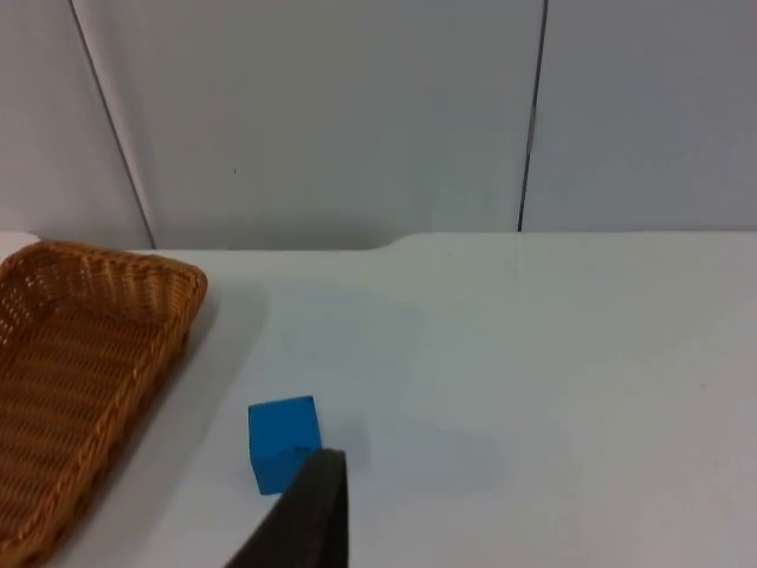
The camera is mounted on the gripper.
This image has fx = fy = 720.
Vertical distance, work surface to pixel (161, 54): 0.198 m
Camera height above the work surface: 0.476 m
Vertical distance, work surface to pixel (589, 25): 0.218 m
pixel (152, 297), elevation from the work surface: 0.033 m
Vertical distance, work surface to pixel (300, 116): 0.136 m
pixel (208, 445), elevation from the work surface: 0.000 m
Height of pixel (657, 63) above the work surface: 0.183 m
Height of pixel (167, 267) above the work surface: 0.064 m
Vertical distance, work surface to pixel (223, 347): 0.000 m
